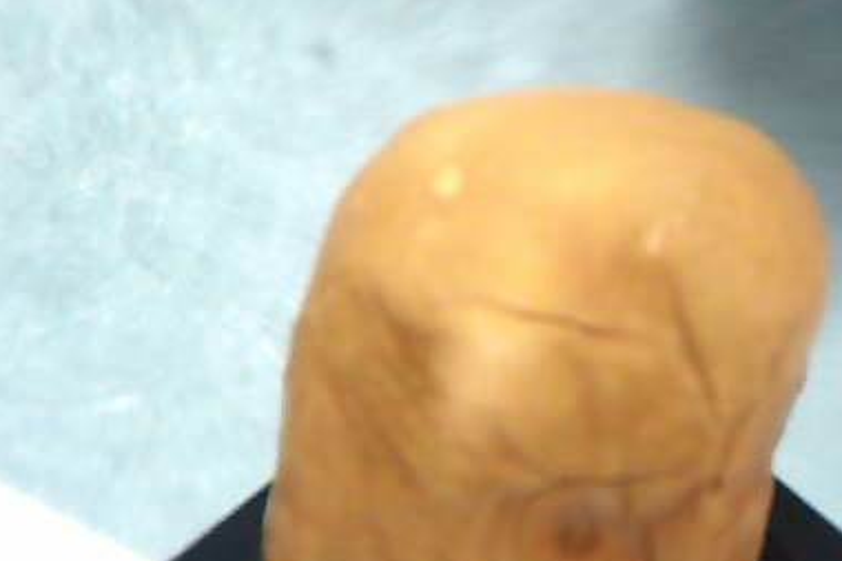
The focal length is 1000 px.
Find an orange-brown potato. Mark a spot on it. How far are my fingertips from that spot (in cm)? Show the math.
Where the fingertips would meet: at (513, 476), depth ≈ 12.3 cm
Orange-brown potato: at (563, 304), depth ≈ 7.8 cm
Ahead = object depth - fingertip depth = 7.8 - 12.3 = -4.5 cm
Right of the fingertips ≈ 0.4 cm
Down from the fingertips ≈ -2.4 cm
Total distance = sqrt(ahead^2 + right^2 + down^2) = sqrt((-4.5)^2 + 0.4^2 + (-2.4)^2) = 5.1 cm
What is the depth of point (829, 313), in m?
0.194
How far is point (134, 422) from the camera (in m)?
0.237
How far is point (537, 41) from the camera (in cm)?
18.6
